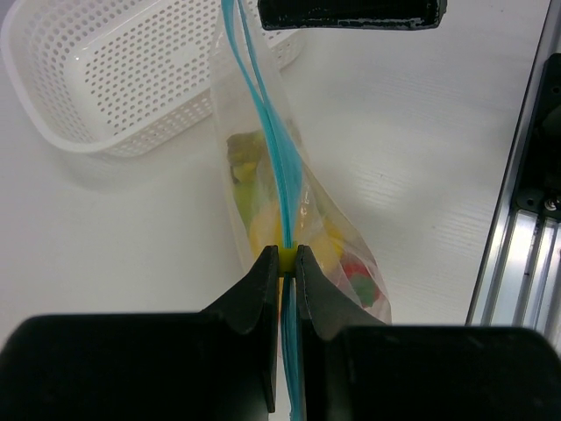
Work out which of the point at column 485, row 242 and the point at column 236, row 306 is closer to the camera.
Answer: the point at column 236, row 306
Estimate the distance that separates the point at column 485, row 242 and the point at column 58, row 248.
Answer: around 0.503 m
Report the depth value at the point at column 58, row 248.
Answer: around 0.420 m
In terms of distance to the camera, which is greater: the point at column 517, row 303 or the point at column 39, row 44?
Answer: the point at column 39, row 44
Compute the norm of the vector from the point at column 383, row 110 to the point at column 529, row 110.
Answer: around 0.169 m
